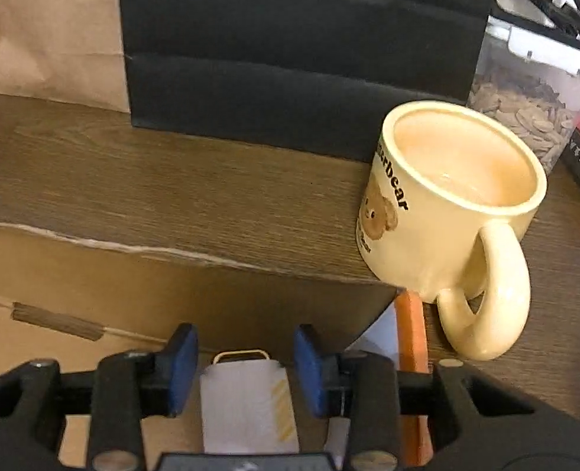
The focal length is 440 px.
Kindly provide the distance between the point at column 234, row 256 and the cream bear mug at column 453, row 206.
around 128 millimetres
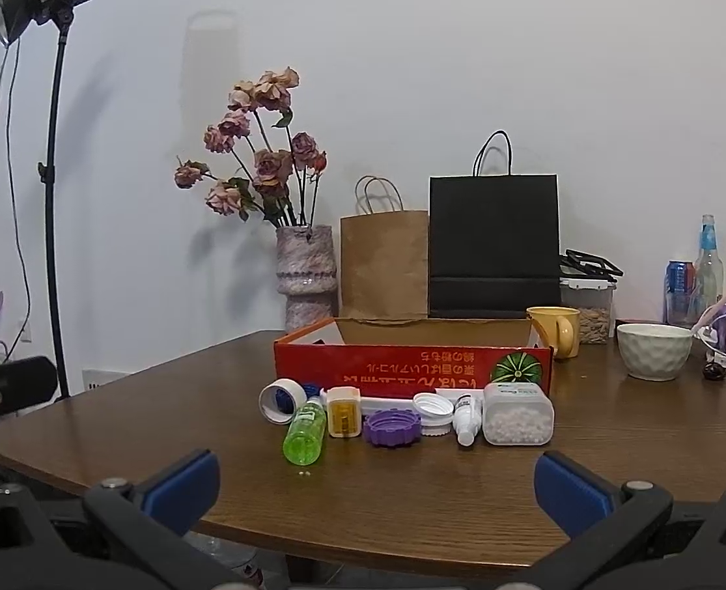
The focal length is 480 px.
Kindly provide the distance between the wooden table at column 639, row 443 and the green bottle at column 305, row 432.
around 311 millimetres
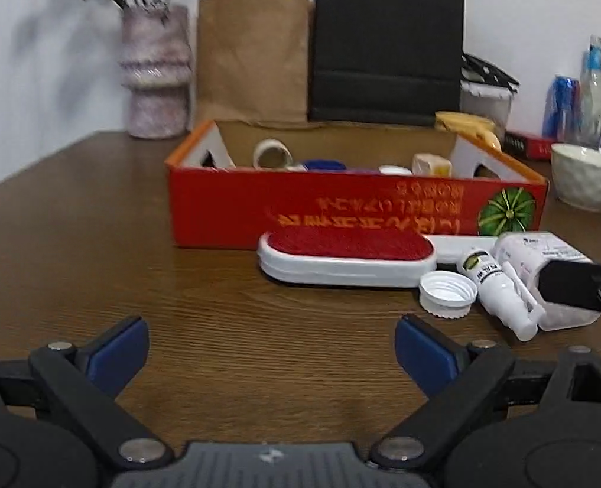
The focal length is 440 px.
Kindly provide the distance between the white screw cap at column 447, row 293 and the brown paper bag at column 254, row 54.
around 590 millimetres
